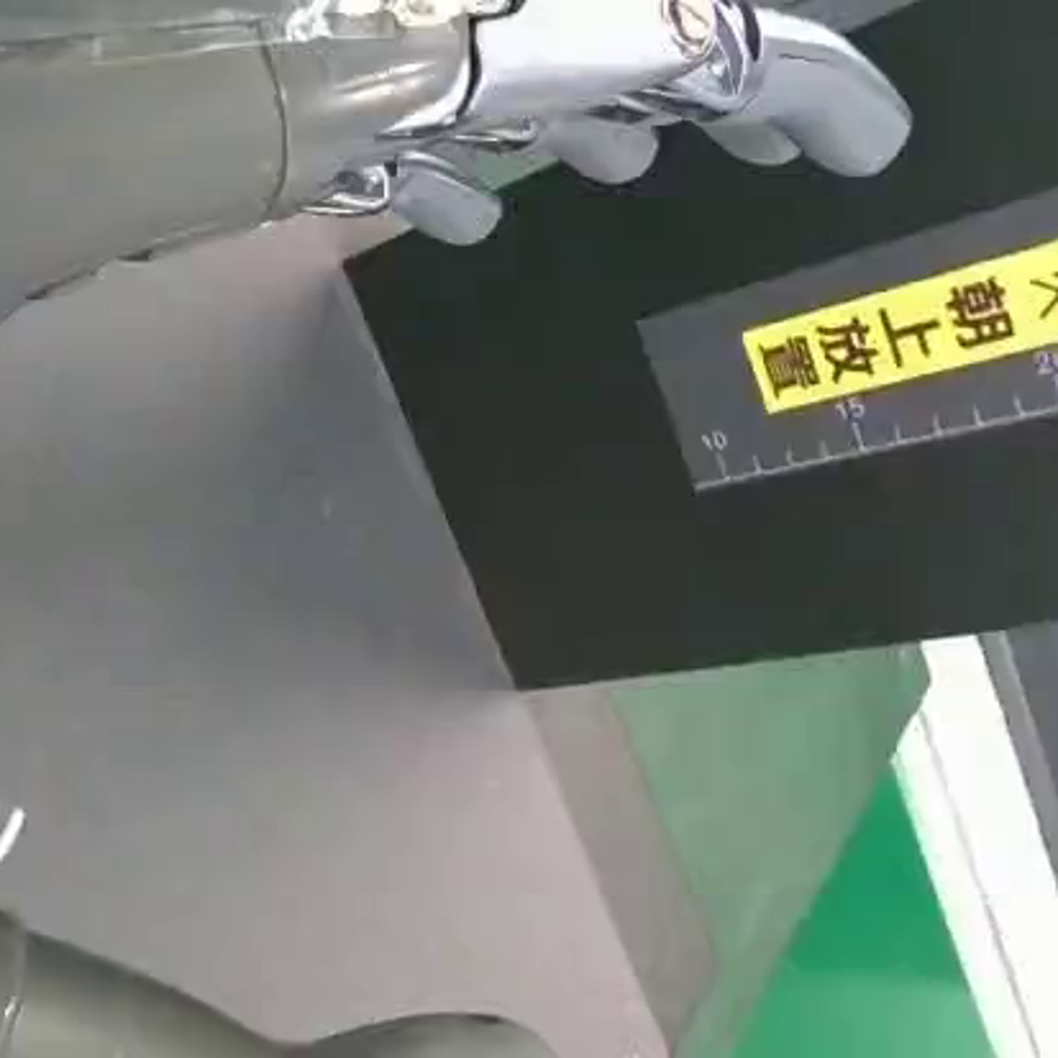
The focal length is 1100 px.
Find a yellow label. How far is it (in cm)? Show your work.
Location: (1046, 295)
Edges: (934, 277), (958, 366)
Size in pixels = sqrt((958 - 934)**2 + (366 - 277)**2) = 92 px
True size ~ 2.1 cm
Distance from the camera = focal length * true size / size in pixels = 1100 * 2.1 / 92 = 25.1 cm
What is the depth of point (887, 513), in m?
0.28
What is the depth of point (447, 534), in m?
0.35
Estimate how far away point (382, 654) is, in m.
0.32
